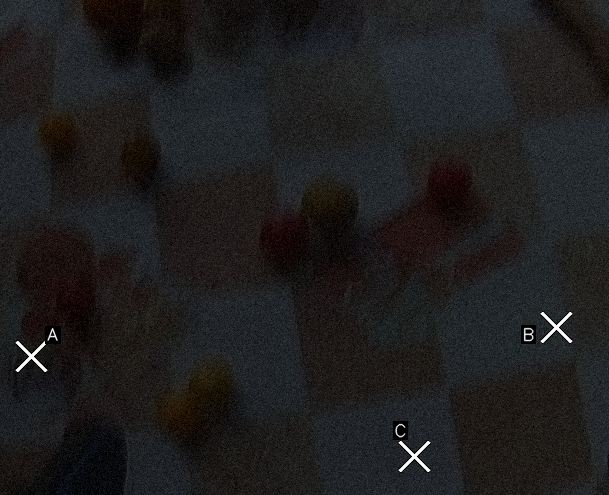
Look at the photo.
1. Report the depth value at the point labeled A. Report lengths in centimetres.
Estimated at 29.0 cm.
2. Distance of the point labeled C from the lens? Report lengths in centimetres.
Close to 25.7 cm.
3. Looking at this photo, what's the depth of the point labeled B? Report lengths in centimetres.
The camera is 26.2 cm from the point labeled B.
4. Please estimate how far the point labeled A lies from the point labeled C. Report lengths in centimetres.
I get 21.1 cm.
